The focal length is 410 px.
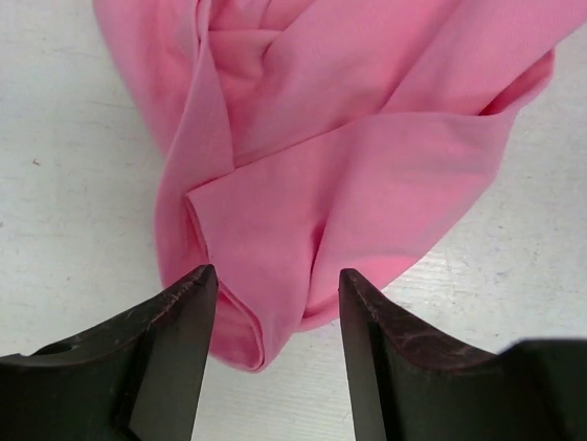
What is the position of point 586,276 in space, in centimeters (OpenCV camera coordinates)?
(17.0, 3.2, 23.6)

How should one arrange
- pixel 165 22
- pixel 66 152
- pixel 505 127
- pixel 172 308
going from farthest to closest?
1. pixel 66 152
2. pixel 165 22
3. pixel 505 127
4. pixel 172 308

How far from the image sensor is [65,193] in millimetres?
225

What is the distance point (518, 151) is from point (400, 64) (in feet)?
0.272

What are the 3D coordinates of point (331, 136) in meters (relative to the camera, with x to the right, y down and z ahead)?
(0.019, -0.042, 0.209)

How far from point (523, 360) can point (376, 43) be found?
18.0 cm

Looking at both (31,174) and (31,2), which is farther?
(31,174)

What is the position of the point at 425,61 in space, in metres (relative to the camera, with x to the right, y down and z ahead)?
(0.058, -0.070, 0.181)

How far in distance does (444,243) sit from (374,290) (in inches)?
5.13

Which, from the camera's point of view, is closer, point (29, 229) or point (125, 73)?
point (125, 73)

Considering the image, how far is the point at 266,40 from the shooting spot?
0.196 m

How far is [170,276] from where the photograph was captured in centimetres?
19.9

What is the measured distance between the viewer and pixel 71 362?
6.0 centimetres

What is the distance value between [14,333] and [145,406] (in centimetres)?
21.9

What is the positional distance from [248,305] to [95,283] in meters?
0.102

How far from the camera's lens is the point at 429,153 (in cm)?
18.1

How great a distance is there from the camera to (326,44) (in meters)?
0.188

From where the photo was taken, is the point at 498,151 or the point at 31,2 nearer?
the point at 498,151

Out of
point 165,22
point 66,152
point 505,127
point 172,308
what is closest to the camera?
point 172,308

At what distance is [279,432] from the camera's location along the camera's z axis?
0.855 feet

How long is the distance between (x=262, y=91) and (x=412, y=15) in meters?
0.078

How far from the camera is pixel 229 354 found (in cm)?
20.1

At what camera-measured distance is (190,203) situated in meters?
0.196
